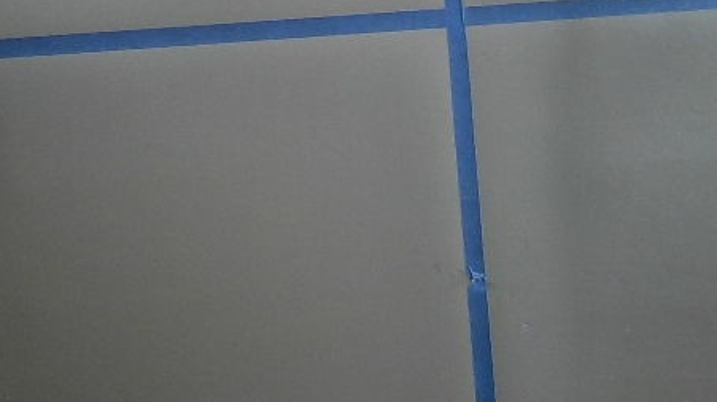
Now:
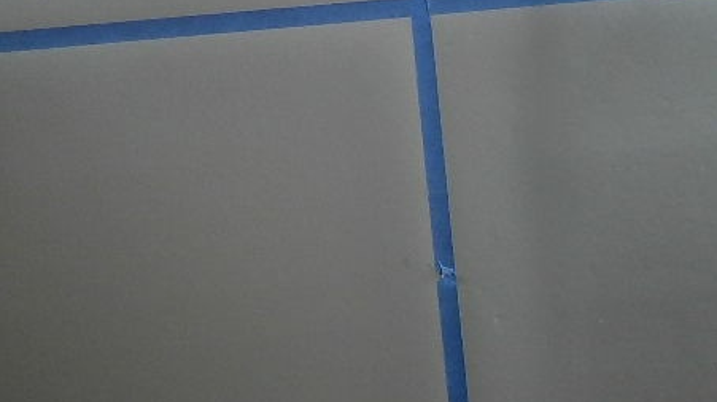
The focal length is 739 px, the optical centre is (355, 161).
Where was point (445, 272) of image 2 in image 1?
[476, 277]
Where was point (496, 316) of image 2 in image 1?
[525, 322]
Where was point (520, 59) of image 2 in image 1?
[552, 71]
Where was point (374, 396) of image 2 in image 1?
[403, 397]
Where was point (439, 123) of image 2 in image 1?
[472, 131]
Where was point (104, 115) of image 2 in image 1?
[147, 117]
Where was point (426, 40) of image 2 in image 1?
[461, 51]
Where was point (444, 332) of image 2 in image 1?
[473, 337]
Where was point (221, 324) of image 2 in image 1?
[256, 323]
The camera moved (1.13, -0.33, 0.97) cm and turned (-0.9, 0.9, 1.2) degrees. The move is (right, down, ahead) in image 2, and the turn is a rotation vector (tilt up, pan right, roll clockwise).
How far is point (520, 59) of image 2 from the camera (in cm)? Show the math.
Same point in image 1: (552, 71)
Lens distortion: small
With the camera's turn undone = (552, 71) rotated by (0.9, -0.9, -1.2) degrees = (538, 56)
Disparity in x = 538 - 520 = 18 px
Pixels from centre = 538 - 355 = 183 px
Depth = (focal length * move right - pixels from centre * move ahead) / disparity = (739 * 1.13 - 183 * 0.97) / 18 = (835.07 - 177.51) / 18 = 657.56 / 18 = 36.5 cm
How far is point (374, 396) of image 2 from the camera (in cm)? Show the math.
Same point in image 1: (403, 397)
Lens distortion: small
With the camera's turn undone = (403, 397) rotated by (0.9, -0.9, -1.2) degrees = (396, 383)
Disparity in x = 396 - 374 = 22 px
Pixels from centre = 396 - 355 = 41 px
Depth = (focal length * move right - pixels from centre * move ahead) / disparity = (739 * 1.13 - 41 * 0.97) / 22 = (835.07 - 39.77) / 22 = 795.3 / 22 = 36.1 cm
